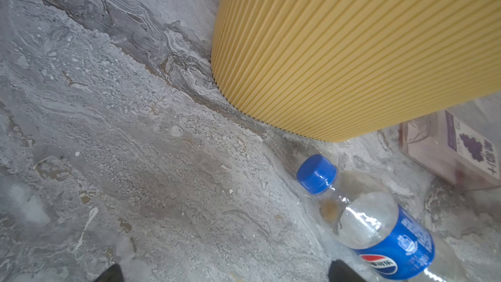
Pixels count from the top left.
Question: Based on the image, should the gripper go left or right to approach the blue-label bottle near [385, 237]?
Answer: right

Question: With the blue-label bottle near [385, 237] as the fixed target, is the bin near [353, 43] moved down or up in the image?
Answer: down

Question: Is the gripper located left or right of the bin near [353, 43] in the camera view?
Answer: left

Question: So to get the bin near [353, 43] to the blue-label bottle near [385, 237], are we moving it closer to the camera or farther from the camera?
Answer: farther

